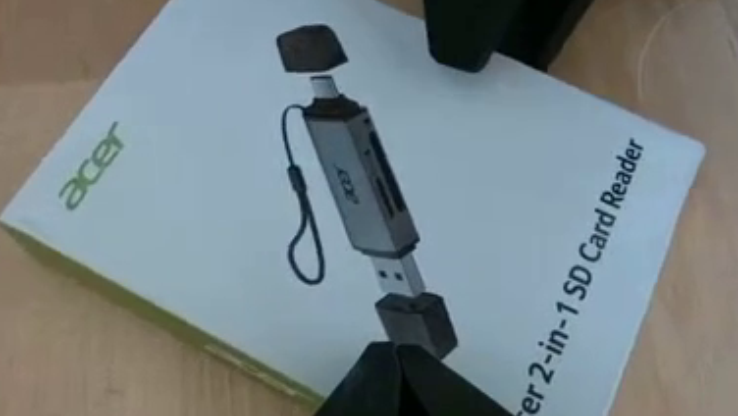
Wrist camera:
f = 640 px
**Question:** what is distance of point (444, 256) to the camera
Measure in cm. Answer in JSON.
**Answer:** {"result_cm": 11.2}

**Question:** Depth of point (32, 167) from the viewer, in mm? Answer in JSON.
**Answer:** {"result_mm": 118}

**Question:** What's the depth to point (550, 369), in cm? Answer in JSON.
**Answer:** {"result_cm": 10.5}

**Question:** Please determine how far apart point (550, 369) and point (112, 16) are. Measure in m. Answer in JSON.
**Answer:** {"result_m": 0.111}

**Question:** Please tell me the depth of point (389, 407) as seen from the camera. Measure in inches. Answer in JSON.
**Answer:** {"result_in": 3.1}

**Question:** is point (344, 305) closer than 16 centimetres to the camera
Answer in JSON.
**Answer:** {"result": true}

